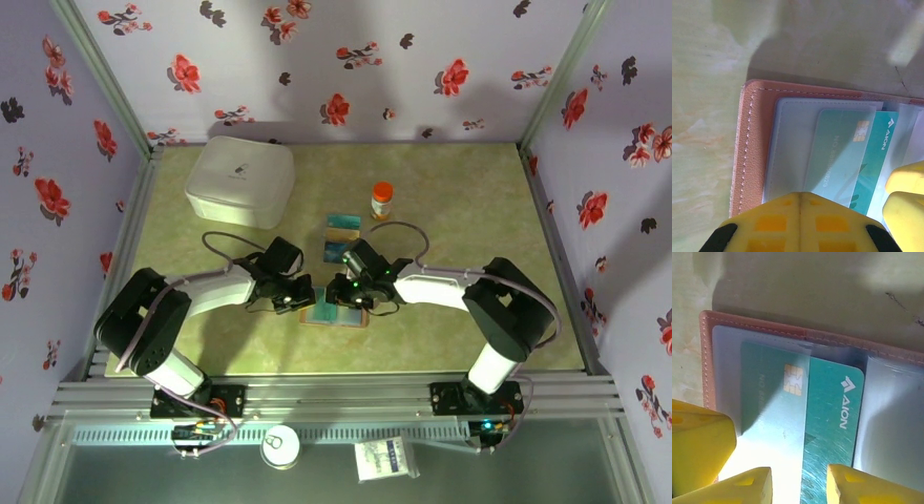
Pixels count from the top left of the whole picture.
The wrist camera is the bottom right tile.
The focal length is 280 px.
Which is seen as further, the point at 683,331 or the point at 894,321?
the point at 683,331

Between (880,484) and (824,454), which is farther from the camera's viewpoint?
(824,454)

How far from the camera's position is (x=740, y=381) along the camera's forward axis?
4.90 inches

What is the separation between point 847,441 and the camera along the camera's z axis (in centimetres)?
10.1

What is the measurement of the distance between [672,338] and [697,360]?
0.023m

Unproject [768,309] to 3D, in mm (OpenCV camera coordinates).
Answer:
(-12, -28, 113)

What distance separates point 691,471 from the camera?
0.334 ft

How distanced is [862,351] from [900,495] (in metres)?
0.044

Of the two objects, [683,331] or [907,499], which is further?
[683,331]

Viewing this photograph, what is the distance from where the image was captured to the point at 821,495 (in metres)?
0.114

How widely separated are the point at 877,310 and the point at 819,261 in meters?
0.027

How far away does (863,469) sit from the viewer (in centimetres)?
10.1

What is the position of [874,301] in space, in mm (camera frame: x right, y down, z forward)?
(25, -25, 89)

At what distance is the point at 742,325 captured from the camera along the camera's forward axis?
4.75 inches

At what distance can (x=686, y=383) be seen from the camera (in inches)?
6.39

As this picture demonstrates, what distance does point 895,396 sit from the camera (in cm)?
8.8

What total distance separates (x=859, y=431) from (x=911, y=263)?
5.6 cm

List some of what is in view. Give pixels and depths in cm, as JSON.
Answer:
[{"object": "teal credit card", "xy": [832, 412], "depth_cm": 10.1}]
